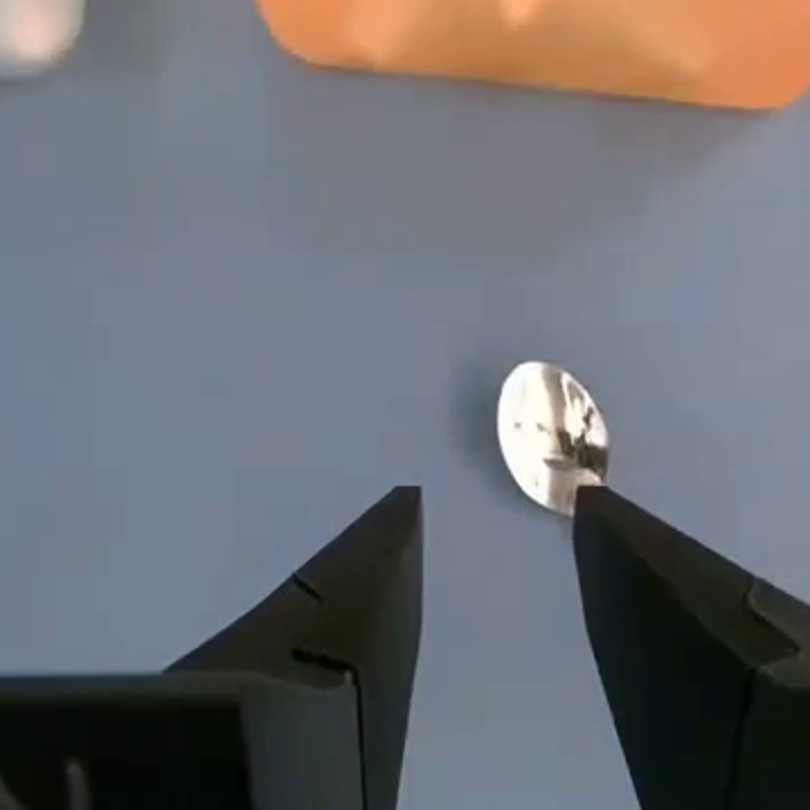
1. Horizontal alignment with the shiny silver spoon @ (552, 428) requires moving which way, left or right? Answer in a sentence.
The side of the gripper that the shiny silver spoon @ (552, 428) is on is the right.
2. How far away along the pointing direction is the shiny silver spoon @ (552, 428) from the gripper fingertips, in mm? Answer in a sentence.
The axial distance from the jaws to the shiny silver spoon @ (552, 428) is 99 millimeters.
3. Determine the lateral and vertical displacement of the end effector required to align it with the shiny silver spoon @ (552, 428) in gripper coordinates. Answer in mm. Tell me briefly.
You'd move 19 millimeters to the right and 24 millimeters down.
